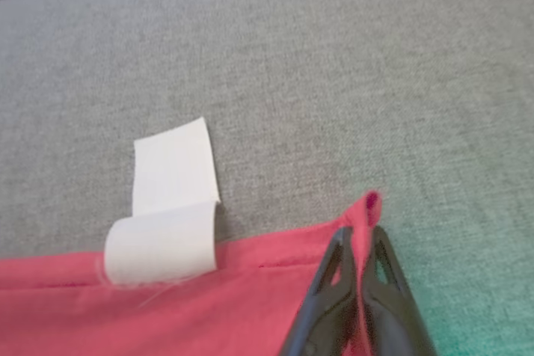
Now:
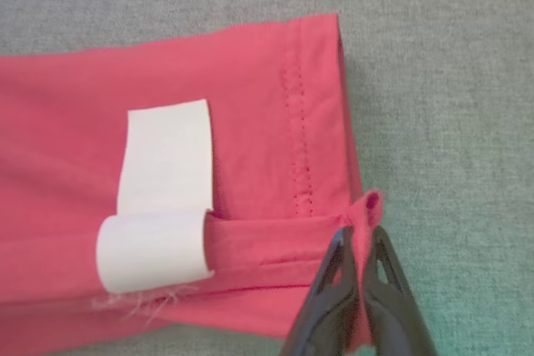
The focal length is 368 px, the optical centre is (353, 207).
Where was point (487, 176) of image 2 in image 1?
[508, 227]
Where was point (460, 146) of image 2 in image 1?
[466, 197]
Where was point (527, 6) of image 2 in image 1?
[498, 35]
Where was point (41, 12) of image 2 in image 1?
out of view
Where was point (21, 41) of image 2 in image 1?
out of view
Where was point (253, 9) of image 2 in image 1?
[200, 94]
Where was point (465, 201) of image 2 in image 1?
[491, 263]
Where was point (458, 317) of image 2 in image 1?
out of view
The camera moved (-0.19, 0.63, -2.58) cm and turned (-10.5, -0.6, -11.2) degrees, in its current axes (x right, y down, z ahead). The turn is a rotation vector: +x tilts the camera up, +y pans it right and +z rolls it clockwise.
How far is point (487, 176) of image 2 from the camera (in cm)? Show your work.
Same point in image 1: (508, 227)
Lens distortion: small
Without the rotation = (508, 227) rotated by (10.5, 0.6, 11.2) degrees = (512, 190)
Shift in x = 512 - 487 = 25 px
Pixels from centre = 512 - 353 = 159 px
Depth = (focal length * move right - pixels from centre * move ahead) / shift = (368 * (-0.19) - 159 * (-2.58)) / 25 = (-69.92 - (-410.22)) / 25 = 340.3 / 25 = 13.6 cm
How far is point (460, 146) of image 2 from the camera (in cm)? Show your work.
Same point in image 1: (466, 197)
Lens distortion: small
Without the rotation = (466, 197) rotated by (10.5, 0.6, 11.2) degrees = (479, 152)
Shift in x = 479 - 460 = 19 px
Pixels from centre = 479 - 353 = 126 px
Depth = (focal length * move right - pixels from centre * move ahead) / shift = (368 * (-0.19) - 126 * (-2.58)) / 19 = (-69.92 - (-325.08)) / 19 = 255.16 / 19 = 13.4 cm
